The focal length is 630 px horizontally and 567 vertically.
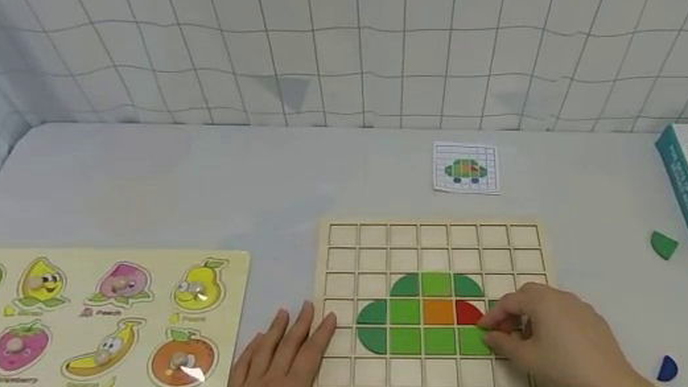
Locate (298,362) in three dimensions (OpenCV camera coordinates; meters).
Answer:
(-0.036, 0.150, 0.519)

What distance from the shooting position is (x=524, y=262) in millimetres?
597

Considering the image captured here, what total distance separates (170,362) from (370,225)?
226 mm

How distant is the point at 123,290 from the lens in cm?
59.3

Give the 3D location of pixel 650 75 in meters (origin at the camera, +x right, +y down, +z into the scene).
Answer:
(0.313, -0.133, 0.624)

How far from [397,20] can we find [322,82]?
0.118 metres

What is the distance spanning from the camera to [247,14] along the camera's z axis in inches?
23.17

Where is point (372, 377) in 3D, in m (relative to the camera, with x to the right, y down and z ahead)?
(0.024, 0.169, 0.532)

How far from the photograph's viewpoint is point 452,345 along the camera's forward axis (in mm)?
544

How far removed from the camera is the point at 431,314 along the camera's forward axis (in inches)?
22.11

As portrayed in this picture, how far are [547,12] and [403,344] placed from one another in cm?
35.7

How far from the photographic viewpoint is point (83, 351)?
0.555 m

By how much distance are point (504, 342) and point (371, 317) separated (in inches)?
4.67

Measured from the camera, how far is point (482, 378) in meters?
0.526

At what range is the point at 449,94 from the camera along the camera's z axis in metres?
0.667

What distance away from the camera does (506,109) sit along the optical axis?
0.679 m

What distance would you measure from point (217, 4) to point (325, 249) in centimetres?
27.4
